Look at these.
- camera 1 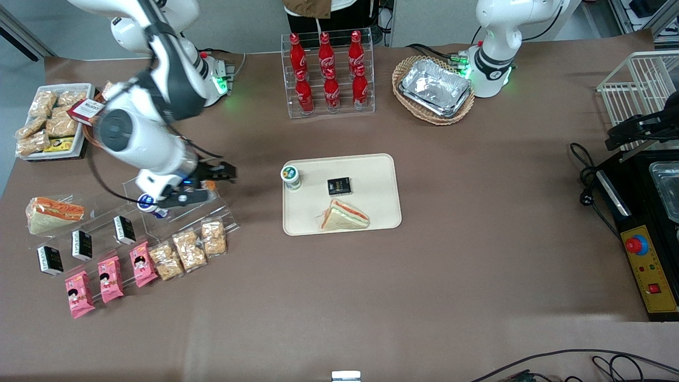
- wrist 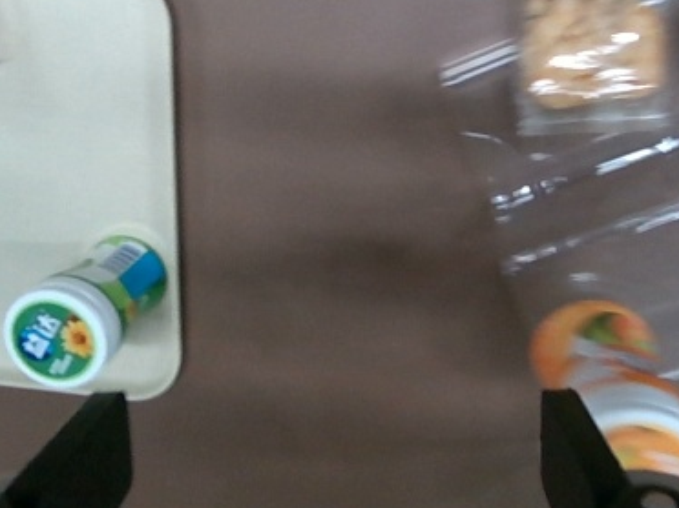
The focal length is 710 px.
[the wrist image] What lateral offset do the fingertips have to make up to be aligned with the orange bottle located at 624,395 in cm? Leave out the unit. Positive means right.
9.0
